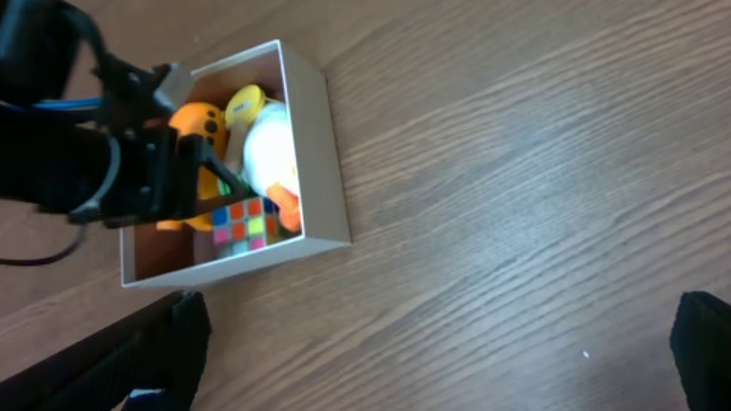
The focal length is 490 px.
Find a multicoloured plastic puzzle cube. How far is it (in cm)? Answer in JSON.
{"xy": [246, 230], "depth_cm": 45.8}
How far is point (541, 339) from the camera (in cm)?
41.6
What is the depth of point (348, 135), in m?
0.520
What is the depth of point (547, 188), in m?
0.446
